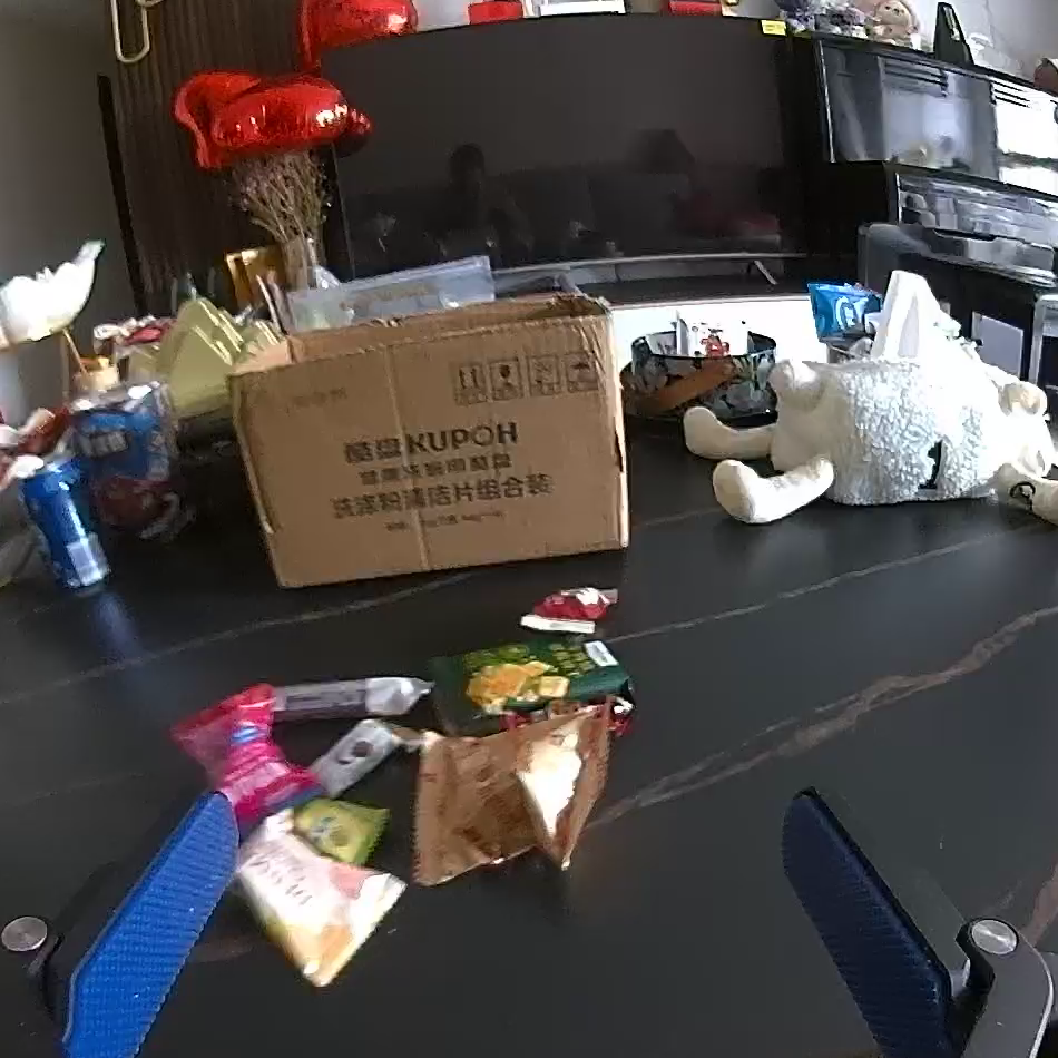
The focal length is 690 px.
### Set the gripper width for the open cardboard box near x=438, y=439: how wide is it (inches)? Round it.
9

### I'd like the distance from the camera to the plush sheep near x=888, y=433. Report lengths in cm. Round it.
42

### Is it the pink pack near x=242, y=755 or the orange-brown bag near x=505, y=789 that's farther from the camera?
pink pack

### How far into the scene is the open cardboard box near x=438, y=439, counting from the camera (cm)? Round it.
39

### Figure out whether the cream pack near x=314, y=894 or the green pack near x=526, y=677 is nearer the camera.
cream pack

